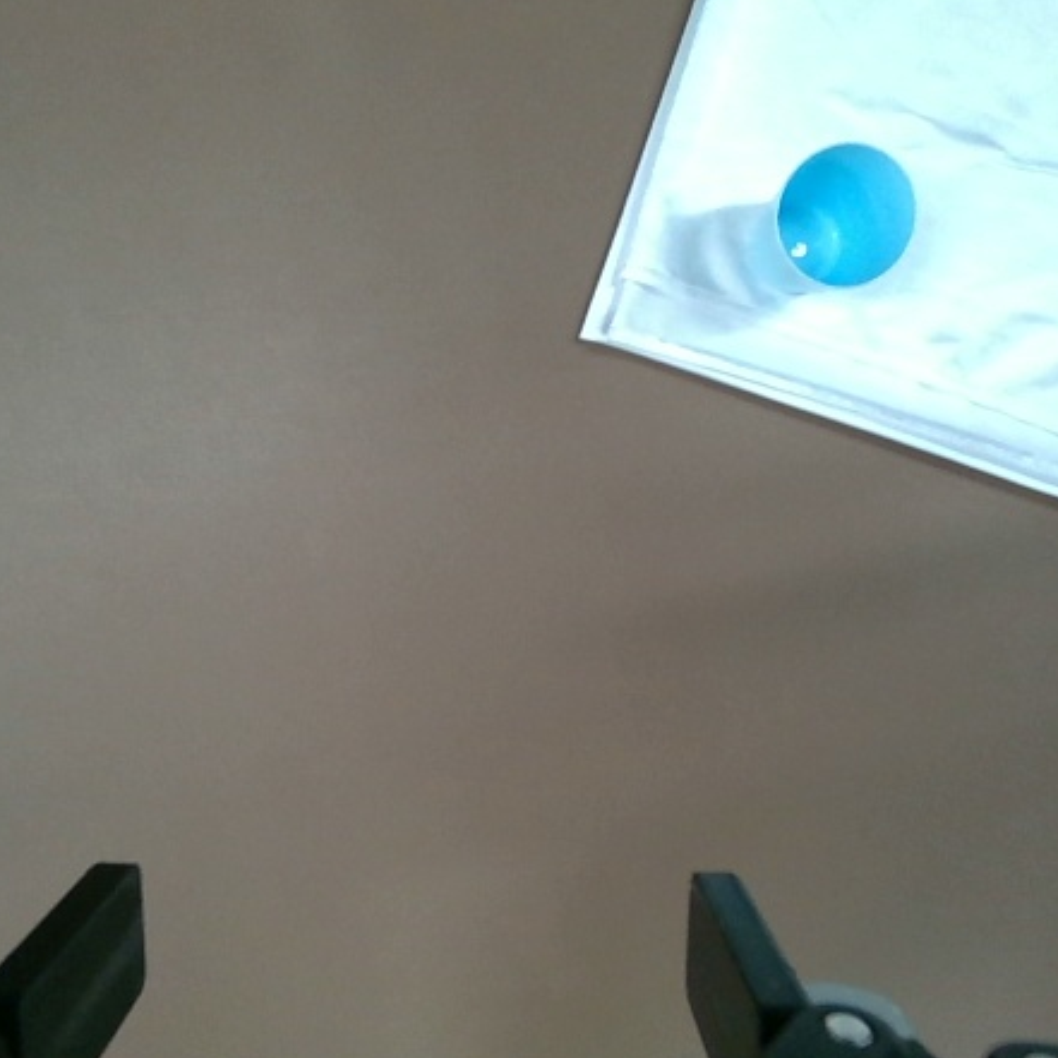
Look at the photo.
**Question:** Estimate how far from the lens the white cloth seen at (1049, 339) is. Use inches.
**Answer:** 22.8 in

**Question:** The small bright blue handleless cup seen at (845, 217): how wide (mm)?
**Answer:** 73 mm

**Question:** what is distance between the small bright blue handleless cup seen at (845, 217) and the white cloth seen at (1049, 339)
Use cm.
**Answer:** 17.2 cm

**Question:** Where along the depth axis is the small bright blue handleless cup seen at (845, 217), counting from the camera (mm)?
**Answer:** 519 mm

